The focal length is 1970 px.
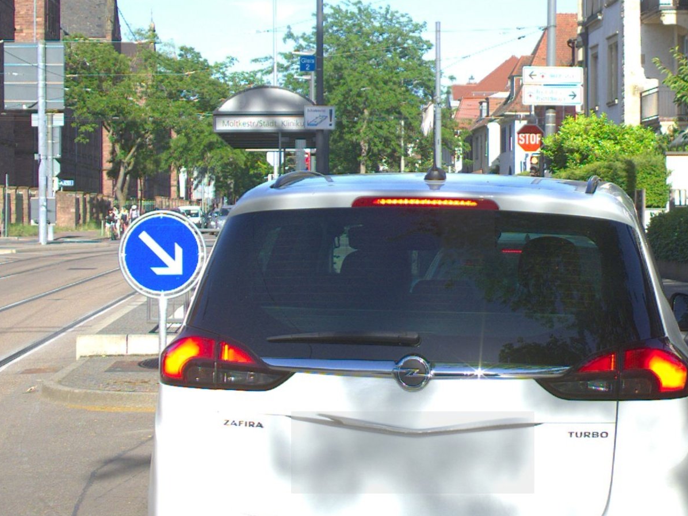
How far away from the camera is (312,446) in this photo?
231 inches

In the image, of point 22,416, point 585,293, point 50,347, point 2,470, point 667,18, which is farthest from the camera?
point 667,18

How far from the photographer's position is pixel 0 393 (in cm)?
1589

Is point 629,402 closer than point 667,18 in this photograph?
Yes

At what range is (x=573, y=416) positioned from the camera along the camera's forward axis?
226 inches

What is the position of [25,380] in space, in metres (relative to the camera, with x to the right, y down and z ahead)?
(-2.73, 1.05, 17.04)

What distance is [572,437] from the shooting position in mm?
5775

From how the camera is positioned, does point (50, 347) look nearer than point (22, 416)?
No

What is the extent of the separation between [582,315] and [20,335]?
17.7m

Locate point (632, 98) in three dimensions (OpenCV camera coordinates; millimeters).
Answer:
(9996, -5487, 68025)

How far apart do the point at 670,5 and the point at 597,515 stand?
60.2 metres

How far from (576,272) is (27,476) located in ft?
19.7

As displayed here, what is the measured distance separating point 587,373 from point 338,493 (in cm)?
82

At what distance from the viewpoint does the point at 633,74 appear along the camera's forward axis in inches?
2711

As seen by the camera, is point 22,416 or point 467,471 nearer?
point 467,471

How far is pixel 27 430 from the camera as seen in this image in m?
13.3

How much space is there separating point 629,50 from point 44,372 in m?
53.8

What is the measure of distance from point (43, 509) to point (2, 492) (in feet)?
2.40

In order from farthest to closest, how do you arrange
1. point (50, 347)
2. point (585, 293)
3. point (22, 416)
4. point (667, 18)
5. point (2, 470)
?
1. point (667, 18)
2. point (50, 347)
3. point (22, 416)
4. point (2, 470)
5. point (585, 293)

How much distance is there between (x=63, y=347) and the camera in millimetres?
20844

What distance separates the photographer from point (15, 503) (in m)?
10.2

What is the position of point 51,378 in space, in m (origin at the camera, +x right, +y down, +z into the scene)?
(-2.55, 1.04, 17.27)

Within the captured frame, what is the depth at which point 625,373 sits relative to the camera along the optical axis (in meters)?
5.87
